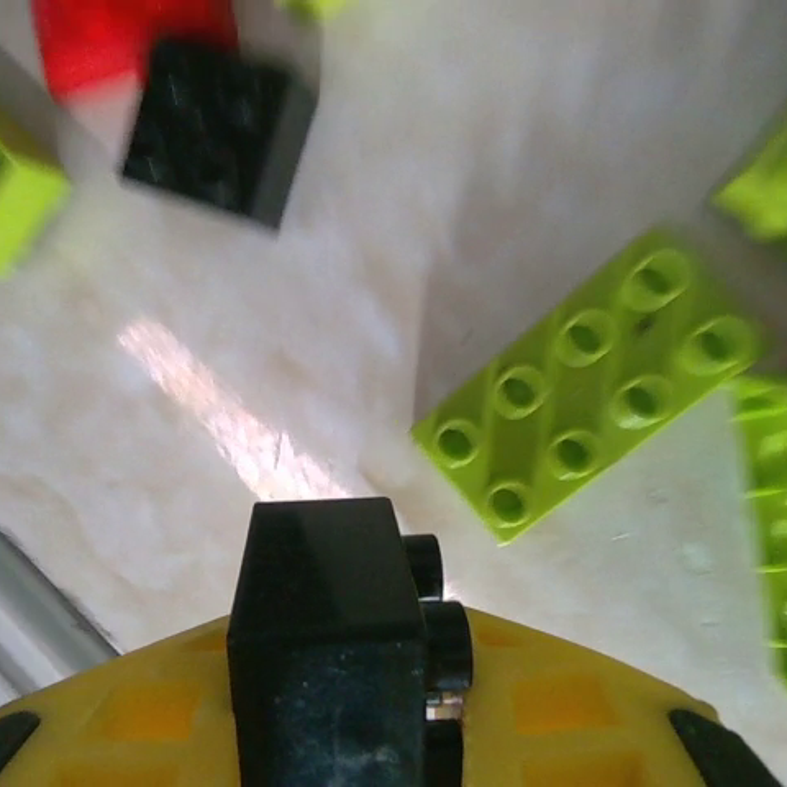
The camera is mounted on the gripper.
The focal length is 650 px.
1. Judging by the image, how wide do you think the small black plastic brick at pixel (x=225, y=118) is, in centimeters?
3.5 cm
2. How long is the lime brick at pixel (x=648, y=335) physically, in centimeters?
About 6.4 cm.
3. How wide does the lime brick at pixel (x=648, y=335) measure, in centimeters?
Around 3.0 cm across.
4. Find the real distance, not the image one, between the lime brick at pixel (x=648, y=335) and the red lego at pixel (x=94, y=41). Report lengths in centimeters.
Estimated: 12.9 cm.
